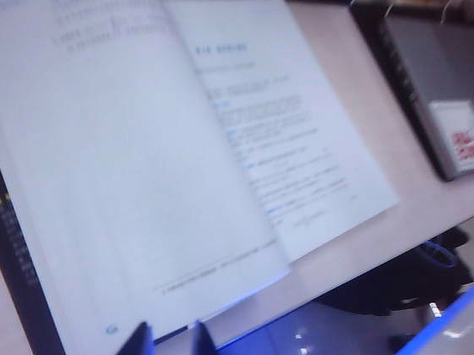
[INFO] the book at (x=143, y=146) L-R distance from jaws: left 3.4 cm
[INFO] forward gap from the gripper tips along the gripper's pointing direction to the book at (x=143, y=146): 15.6 cm
